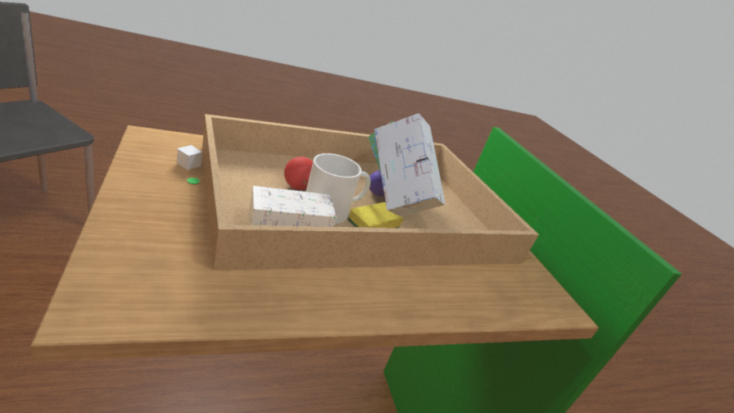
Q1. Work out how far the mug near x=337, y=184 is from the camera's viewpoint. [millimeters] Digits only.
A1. 758

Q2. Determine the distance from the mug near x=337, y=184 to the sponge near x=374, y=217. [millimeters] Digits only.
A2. 105

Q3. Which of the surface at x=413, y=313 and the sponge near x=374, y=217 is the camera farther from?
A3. sponge near x=374, y=217

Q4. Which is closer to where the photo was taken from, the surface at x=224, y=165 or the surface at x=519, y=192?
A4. surface at x=224, y=165

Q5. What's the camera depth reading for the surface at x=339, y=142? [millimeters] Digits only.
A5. 1022

